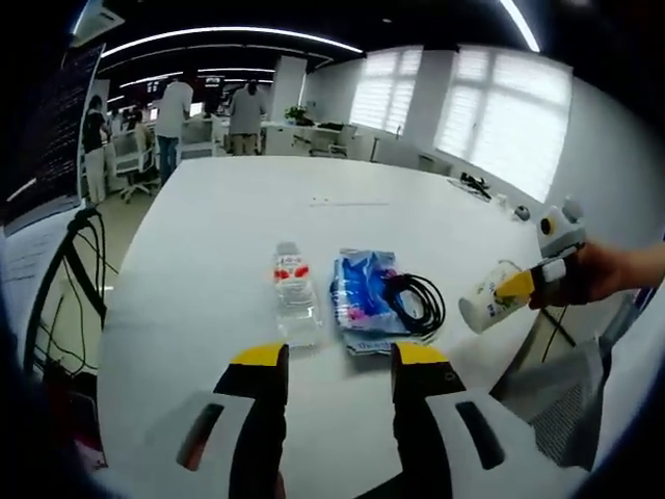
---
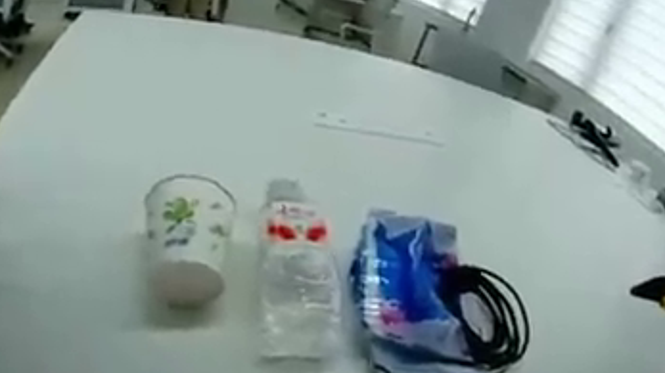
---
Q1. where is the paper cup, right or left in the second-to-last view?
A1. right

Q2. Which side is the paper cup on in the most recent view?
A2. left

